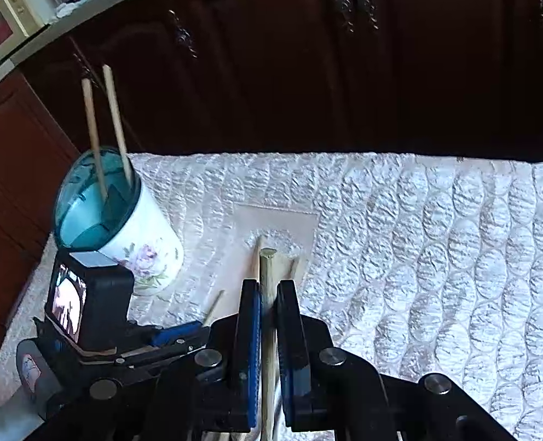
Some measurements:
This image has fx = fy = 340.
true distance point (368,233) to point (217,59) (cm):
65.8
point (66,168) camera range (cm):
122.0
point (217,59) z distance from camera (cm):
77.2
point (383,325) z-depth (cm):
27.7
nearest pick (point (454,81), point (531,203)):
point (531,203)
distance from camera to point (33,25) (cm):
94.8
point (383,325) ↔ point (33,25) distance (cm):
153.3
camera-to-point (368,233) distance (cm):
31.7
